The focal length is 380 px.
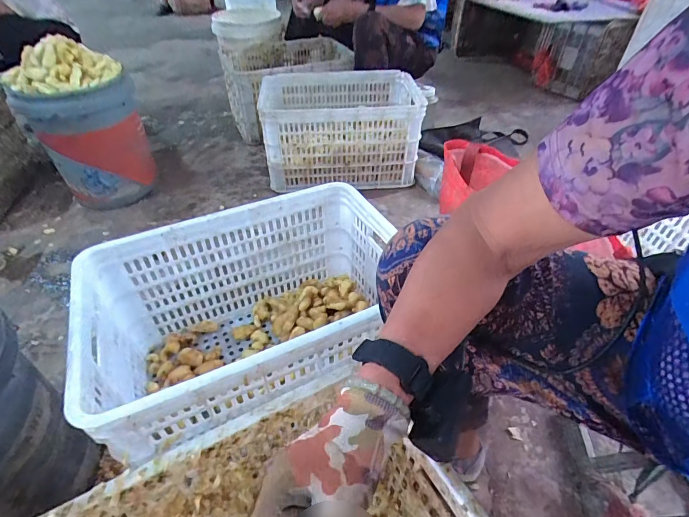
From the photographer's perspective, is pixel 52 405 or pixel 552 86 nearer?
pixel 52 405

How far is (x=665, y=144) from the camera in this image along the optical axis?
7.91 inches

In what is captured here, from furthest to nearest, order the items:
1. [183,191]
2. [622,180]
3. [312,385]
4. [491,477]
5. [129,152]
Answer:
[183,191], [129,152], [491,477], [312,385], [622,180]

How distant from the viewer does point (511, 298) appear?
0.39 metres

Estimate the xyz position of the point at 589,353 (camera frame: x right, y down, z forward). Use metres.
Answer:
(0.263, 0.102, 0.404)

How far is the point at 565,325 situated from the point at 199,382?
1.385 ft

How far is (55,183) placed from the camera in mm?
1271

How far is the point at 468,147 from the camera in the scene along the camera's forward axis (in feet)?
2.68

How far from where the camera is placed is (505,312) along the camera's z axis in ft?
1.30

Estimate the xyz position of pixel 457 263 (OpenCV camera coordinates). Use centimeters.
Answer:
(9.6, 0.4, 32.0)

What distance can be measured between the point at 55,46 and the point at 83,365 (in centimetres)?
90.2

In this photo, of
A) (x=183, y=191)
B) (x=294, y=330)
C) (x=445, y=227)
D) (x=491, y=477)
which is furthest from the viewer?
(x=183, y=191)

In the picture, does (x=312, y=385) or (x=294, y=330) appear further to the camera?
(x=294, y=330)

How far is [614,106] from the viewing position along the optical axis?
22.1 cm

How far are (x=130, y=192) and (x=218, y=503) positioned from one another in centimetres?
99.4

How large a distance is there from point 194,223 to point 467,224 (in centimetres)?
54.2

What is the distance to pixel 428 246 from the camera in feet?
1.12

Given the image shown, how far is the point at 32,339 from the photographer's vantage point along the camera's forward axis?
2.738 feet

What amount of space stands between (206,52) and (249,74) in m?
1.04

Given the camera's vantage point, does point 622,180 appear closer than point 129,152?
Yes

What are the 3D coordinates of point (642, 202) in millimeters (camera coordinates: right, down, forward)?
(178, -33, 225)

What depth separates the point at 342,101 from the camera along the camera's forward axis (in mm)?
1431

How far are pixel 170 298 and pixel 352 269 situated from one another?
1.326 ft
